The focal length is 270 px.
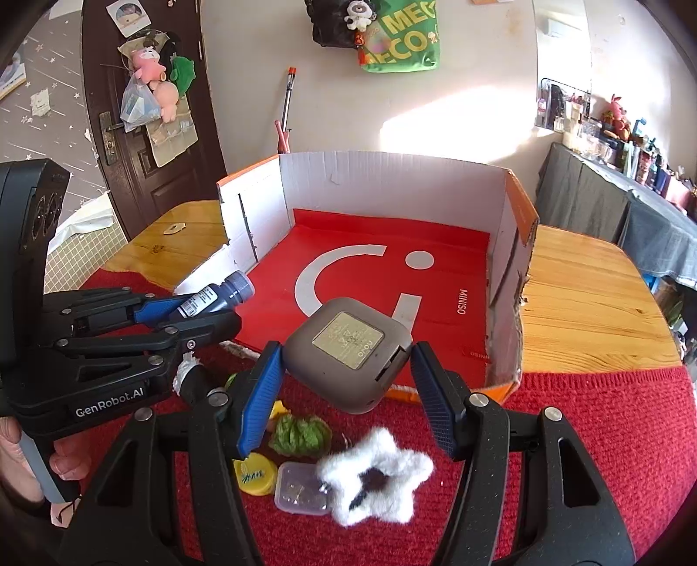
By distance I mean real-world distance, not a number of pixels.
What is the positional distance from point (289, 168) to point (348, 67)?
1.029m

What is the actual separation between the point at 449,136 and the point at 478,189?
1000 millimetres

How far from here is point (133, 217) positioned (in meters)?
0.985

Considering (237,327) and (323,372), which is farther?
(237,327)

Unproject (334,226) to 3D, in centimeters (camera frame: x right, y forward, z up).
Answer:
(-1.6, 34.1, 6.6)

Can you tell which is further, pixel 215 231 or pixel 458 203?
pixel 215 231

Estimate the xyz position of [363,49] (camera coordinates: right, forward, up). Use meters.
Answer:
(0.067, 0.766, 0.890)

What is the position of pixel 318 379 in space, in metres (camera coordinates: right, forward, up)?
(-0.011, 0.100, -0.040)

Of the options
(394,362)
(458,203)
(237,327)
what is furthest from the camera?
(458,203)

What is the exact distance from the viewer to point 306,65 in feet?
3.212

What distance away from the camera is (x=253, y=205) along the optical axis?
28.9 centimetres

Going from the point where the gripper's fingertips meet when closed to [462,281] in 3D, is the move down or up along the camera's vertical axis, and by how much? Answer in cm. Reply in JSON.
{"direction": "up", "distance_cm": 3.3}

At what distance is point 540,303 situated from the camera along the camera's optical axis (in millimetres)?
228

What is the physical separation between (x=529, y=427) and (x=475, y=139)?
1254 mm

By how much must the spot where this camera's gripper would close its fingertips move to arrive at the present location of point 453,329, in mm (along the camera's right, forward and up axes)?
(88, 78, -6)

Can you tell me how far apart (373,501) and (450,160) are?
0.294 metres

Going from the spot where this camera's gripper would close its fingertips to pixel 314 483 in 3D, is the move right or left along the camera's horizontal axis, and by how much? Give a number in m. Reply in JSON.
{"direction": "left", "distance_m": 0.019}

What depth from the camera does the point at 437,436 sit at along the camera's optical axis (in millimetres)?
77

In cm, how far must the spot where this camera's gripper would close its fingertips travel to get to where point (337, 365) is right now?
2.8

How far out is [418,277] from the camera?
267 mm

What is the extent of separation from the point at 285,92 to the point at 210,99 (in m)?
0.561

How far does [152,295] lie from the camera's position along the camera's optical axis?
14.2cm

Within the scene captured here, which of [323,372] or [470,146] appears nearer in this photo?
[323,372]

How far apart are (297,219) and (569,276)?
37.1 cm

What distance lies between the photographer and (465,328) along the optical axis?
20.7 centimetres

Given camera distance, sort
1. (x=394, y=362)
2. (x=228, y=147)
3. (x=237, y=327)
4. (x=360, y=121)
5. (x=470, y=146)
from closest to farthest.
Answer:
(x=394, y=362) → (x=237, y=327) → (x=470, y=146) → (x=360, y=121) → (x=228, y=147)

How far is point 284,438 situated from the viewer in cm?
13.6
